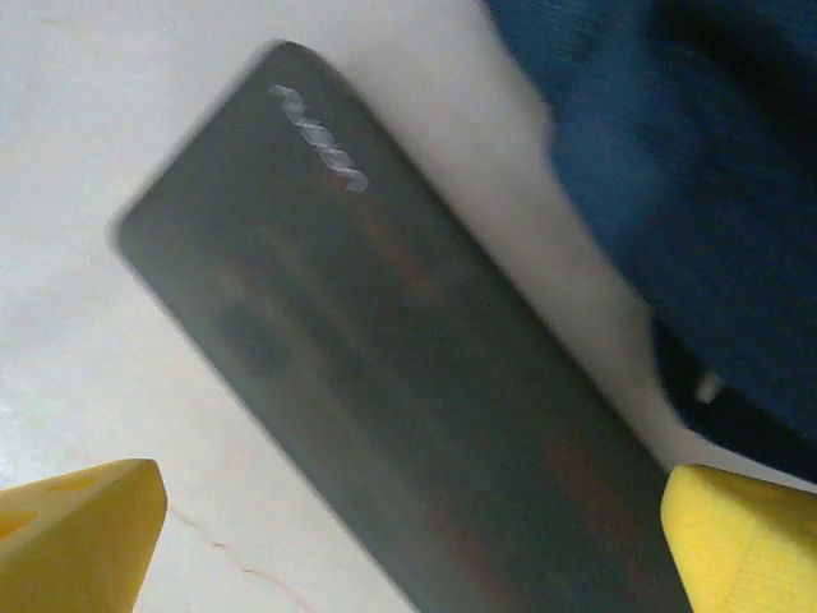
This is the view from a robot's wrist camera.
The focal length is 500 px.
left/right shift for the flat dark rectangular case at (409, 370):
0.1 cm to the left
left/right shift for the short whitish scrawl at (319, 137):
2.1 cm to the left
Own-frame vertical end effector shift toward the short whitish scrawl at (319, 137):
up
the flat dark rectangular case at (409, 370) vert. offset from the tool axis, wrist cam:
0.6 cm up
